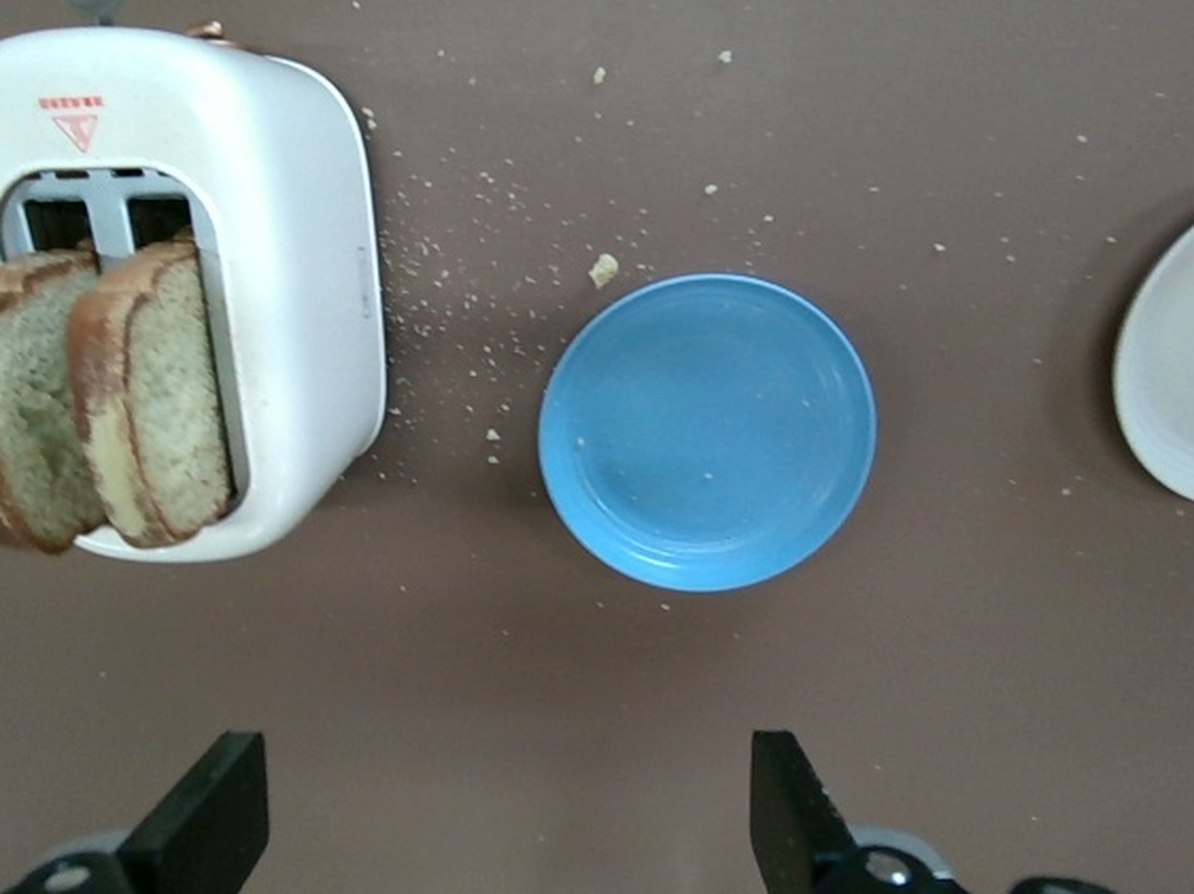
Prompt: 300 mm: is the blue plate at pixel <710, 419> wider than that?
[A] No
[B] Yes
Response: A

